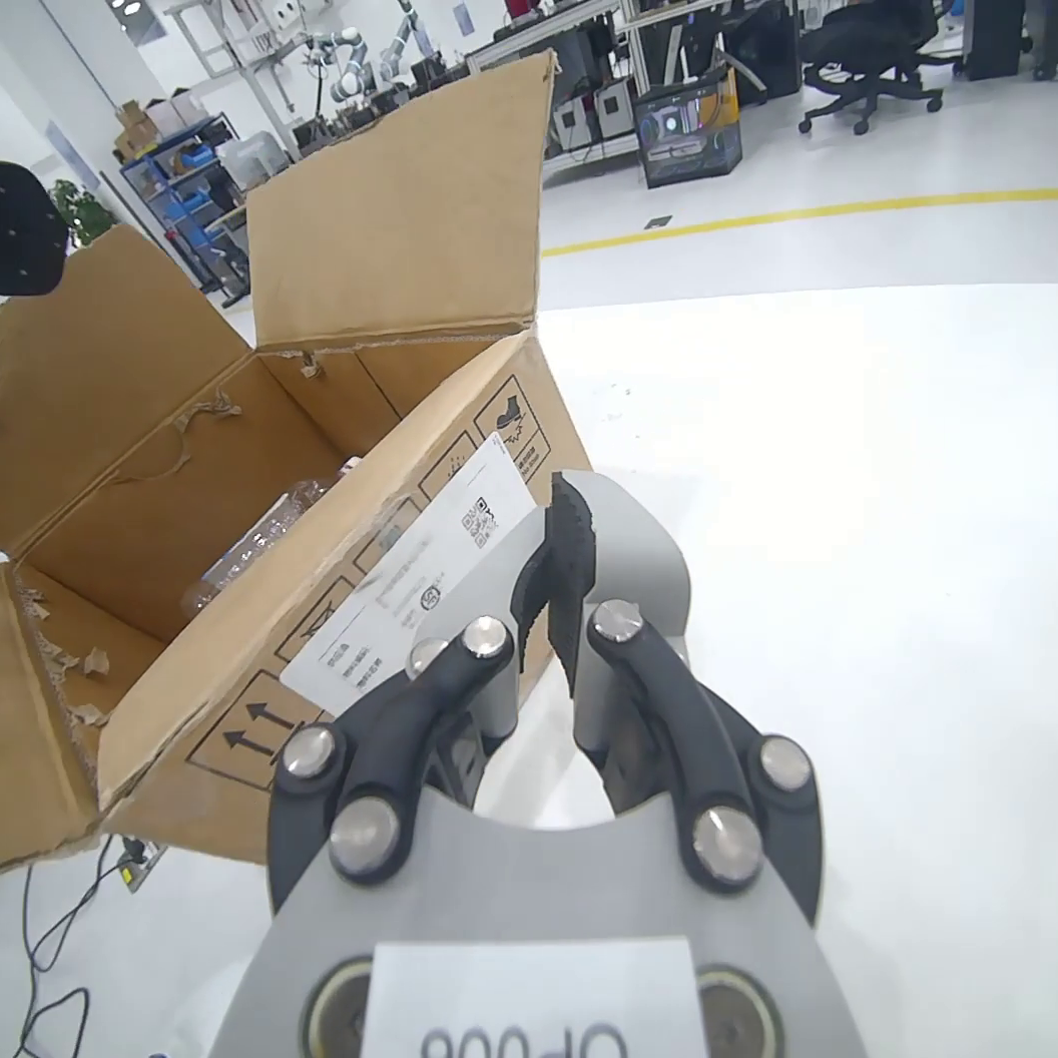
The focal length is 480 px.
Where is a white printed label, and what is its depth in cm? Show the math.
Pixel: (363, 644)
Edge pixels: (313, 702), (517, 470)
Span in pixels = sqrt((517 - 313)^2 + (702 - 470)^2) = 309 px
Real span: about 11.6 cm
Depth = focal length * real span / span in pixels = 480 * 11.6 / 309 = 18.0 cm
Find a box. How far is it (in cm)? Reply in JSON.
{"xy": [118, 435], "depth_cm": 32.7}
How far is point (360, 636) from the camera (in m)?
0.170
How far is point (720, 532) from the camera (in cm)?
30.6
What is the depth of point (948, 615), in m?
0.226
